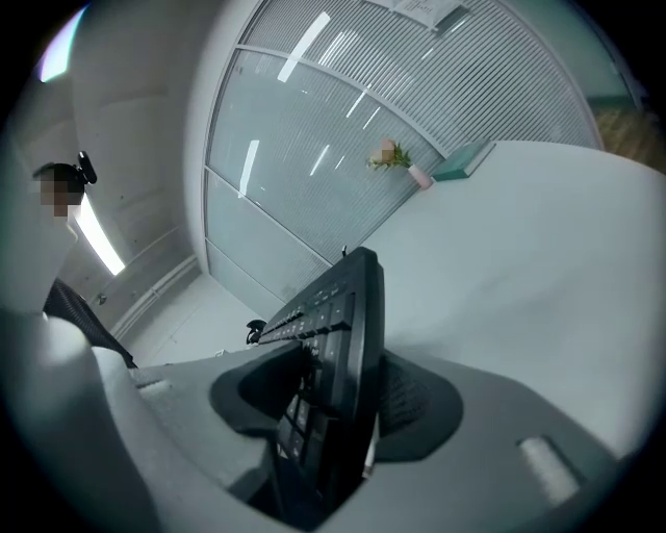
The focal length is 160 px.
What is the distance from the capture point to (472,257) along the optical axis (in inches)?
8.53

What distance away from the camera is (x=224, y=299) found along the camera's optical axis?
2648 mm

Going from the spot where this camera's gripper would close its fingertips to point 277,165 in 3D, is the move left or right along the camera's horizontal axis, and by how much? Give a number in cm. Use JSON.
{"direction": "left", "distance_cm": 39.0}

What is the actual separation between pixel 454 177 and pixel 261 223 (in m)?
1.424

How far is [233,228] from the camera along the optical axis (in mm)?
1548

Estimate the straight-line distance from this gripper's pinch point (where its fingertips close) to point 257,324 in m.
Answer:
1.304

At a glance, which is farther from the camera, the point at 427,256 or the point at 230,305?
the point at 230,305

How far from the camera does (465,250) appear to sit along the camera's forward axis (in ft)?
0.791

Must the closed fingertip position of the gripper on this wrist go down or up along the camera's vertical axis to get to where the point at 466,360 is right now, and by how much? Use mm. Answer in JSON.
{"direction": "down", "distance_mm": 57}

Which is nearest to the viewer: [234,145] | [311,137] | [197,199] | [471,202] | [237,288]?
[471,202]

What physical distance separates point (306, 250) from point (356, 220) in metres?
0.536

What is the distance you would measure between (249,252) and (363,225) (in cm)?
135.6

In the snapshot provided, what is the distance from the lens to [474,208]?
0.279 metres

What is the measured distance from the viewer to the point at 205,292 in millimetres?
2554

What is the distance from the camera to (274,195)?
1.124 m

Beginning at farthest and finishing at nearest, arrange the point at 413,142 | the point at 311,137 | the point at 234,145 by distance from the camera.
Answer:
the point at 234,145, the point at 311,137, the point at 413,142

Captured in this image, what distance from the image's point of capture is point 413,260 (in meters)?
0.386

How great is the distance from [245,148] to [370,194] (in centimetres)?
101.7

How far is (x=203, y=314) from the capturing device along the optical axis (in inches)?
92.52

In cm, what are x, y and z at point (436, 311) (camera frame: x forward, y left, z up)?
(22.2, -16.5, -7.6)

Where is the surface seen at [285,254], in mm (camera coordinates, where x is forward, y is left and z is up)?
(1480, 465, 99)

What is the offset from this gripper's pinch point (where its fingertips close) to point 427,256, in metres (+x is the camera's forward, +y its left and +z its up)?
(0.237, -0.229, 0.072)

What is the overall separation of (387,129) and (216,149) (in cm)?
140.1

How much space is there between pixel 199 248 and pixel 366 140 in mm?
2913

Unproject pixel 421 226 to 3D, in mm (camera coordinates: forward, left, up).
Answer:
(463, -284, 124)

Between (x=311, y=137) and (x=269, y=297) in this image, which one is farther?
(x=269, y=297)

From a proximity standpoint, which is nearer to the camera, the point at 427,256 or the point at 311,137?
the point at 427,256
